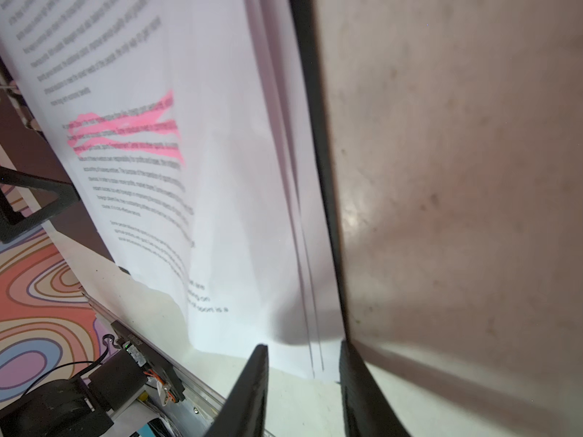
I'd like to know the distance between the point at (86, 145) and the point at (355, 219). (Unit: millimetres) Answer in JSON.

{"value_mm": 162}

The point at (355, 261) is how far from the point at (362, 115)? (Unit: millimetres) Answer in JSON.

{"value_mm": 42}

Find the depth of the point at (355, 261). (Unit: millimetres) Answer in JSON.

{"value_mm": 78}

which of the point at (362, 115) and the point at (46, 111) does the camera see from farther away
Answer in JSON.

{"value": "point at (46, 111)"}

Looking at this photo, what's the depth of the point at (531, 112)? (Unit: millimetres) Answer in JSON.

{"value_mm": 40}

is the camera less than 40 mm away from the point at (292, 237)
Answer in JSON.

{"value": false}

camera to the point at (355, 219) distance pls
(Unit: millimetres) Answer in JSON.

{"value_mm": 71}

